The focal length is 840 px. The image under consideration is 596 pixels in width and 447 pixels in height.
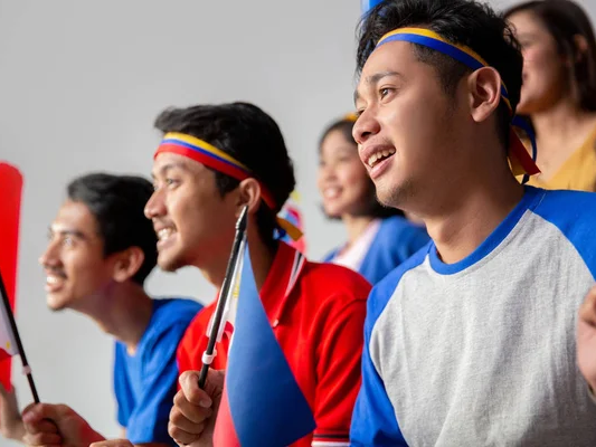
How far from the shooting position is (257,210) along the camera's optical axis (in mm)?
1724

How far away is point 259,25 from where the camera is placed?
10.9 feet

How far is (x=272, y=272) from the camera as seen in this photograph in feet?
5.33

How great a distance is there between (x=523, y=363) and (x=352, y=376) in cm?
45

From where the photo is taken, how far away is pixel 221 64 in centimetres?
334

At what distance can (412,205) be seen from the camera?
118cm

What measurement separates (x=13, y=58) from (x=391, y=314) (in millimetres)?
2709

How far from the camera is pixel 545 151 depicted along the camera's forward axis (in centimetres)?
195

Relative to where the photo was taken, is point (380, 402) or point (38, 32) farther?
point (38, 32)

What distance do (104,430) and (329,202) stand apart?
133cm

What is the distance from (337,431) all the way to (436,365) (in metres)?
0.34

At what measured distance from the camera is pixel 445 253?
3.91 ft

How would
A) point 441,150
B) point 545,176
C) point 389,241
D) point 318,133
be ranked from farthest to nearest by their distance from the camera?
1. point 318,133
2. point 389,241
3. point 545,176
4. point 441,150

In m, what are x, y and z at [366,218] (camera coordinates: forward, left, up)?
(2.61, -0.21, 0.02)

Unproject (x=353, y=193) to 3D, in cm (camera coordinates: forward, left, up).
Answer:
(264, -18, 9)

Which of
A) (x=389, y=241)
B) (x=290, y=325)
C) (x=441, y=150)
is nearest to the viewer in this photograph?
(x=441, y=150)

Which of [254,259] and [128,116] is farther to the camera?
[128,116]

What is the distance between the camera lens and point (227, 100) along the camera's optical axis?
10.8 feet

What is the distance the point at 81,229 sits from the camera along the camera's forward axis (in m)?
2.05

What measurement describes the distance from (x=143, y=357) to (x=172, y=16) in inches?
73.7

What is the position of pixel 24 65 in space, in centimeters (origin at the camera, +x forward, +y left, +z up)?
(345, 112, 65)

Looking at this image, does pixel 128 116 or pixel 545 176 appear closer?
pixel 545 176

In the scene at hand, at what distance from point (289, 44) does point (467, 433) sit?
2456 millimetres
